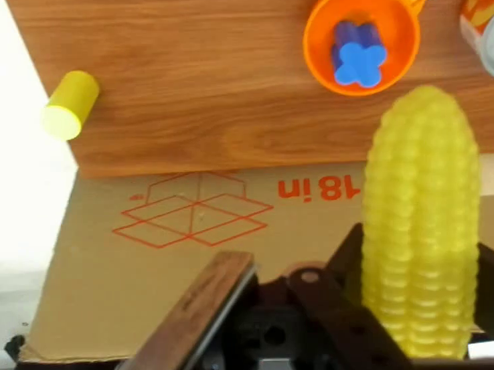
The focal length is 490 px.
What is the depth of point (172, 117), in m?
0.434
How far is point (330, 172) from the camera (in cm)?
46.8
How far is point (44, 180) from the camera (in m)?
1.313
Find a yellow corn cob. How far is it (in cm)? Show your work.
Position in the image: (420, 194)
Edges: (363, 220), (477, 223)
Size in the image = √((477 − 363)² + (223 − 220)²) = 114 px
Actual size ≈ 3.2 cm
Depth = focal length × actual size ÷ size in the image = 490 × 3.2 ÷ 114 = 13.8 cm
